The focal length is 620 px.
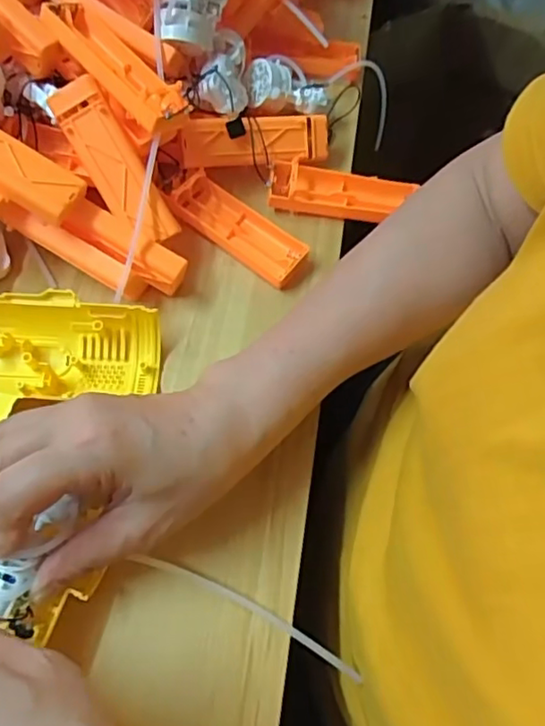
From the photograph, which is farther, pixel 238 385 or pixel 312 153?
pixel 312 153

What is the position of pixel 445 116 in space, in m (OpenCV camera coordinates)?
(0.316, -0.453, 1.115)

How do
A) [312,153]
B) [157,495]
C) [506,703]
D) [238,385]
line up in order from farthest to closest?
[312,153], [238,385], [157,495], [506,703]

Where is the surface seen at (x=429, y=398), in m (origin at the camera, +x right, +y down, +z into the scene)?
(0.069, 0.015, 0.280)

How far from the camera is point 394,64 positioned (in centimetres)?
101.1

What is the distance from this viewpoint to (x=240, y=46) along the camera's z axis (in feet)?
1.392

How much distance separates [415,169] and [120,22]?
0.890 m

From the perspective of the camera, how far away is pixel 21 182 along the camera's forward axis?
0.341 m

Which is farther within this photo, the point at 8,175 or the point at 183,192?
the point at 183,192

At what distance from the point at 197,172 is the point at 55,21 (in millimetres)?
126

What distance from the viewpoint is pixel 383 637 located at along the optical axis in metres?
0.302

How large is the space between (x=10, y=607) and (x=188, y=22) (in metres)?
0.354

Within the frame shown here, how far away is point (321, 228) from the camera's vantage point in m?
0.434

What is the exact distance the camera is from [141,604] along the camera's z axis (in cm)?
31.2

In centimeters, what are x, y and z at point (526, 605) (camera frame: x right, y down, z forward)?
(8.3, 7.9, 21.6)

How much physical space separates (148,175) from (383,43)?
2.562 ft

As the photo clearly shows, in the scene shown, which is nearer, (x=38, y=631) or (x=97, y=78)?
(x=38, y=631)

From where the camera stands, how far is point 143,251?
1.209 ft

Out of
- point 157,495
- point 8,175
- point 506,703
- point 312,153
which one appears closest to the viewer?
point 506,703

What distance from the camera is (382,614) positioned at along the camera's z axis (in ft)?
1.005

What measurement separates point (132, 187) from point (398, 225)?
16.0 centimetres

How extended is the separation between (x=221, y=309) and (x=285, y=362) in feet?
0.326

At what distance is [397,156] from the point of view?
1156 mm
